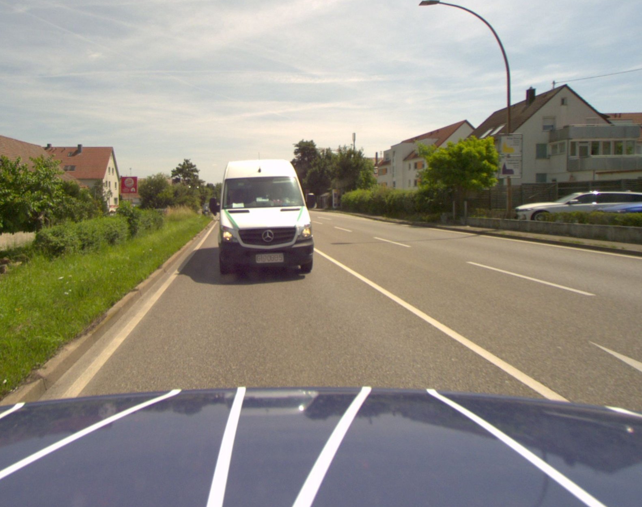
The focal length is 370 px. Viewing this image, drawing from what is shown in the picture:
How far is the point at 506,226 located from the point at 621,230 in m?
4.52

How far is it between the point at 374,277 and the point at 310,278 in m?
1.33

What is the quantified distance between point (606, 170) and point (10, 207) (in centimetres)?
4148

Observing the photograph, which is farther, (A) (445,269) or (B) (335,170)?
(B) (335,170)

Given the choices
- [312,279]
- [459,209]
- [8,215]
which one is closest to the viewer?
[312,279]

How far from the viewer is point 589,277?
340 inches

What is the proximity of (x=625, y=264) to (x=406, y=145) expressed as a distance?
60.6 metres

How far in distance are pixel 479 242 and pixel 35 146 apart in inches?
2165

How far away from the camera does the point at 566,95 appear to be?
3879 cm

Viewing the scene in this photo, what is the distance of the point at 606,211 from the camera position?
14.8 metres

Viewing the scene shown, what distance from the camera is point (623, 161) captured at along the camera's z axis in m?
35.4

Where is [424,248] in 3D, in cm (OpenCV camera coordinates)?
(305, -22, 1277)

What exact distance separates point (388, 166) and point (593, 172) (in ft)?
138

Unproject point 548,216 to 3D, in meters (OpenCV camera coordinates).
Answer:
(7.79, -1.44, 15.24)

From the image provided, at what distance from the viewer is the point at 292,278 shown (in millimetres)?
7997

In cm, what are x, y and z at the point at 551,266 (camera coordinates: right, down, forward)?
(492, 19, 971)

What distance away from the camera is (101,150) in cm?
5768

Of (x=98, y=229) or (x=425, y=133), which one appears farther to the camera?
(x=425, y=133)

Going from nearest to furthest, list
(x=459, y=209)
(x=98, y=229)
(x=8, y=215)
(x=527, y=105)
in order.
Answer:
(x=8, y=215) < (x=98, y=229) < (x=459, y=209) < (x=527, y=105)

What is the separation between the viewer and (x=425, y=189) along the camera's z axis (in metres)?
24.0

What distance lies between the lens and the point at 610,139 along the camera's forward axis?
123 ft

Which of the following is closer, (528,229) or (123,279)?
(123,279)

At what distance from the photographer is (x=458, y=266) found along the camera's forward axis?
967 cm
